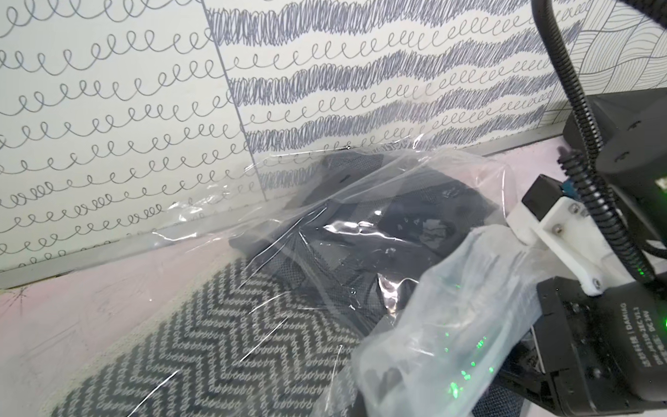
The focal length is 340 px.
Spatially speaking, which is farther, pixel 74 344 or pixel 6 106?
pixel 74 344

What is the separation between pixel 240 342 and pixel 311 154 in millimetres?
201

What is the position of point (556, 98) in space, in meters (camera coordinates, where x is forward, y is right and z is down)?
(0.440, 0.322, -0.148)

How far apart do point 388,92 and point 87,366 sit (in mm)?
361

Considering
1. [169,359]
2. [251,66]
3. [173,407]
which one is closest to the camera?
[173,407]

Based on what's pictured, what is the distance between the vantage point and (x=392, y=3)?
0.301 metres

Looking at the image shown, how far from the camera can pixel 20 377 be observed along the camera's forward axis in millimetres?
319

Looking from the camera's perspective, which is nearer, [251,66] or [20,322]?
[251,66]

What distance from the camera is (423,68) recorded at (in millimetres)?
356

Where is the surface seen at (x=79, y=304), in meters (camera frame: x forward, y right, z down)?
(0.355, -0.230, 0.084)

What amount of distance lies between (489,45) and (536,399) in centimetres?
33.0

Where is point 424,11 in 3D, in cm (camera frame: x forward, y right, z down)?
(31.2, 9.0, -17.8)

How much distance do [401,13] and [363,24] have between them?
3.8 cm

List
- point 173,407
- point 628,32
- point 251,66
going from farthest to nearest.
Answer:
point 628,32, point 251,66, point 173,407

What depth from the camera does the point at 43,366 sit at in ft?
1.058

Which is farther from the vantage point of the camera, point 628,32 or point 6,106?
point 628,32

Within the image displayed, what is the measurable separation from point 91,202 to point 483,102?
0.448m

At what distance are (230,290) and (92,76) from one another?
190mm

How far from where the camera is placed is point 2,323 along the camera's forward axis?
0.351m

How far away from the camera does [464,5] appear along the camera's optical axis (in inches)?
12.49

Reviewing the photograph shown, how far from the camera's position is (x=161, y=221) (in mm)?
405

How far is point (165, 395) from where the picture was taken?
262 millimetres

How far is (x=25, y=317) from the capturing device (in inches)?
13.88
